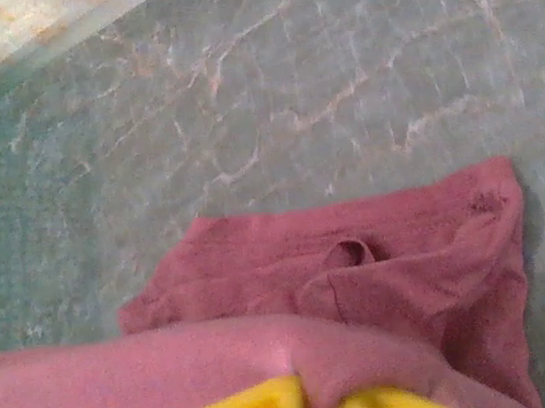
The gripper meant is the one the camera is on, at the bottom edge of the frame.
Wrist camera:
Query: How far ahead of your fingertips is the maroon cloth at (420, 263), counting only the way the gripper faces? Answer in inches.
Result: Estimated 4.3 inches.
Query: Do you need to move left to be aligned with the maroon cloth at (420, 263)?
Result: No
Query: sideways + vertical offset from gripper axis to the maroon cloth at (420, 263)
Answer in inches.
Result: The gripper should go 1.6 inches to the right and 1.7 inches down.
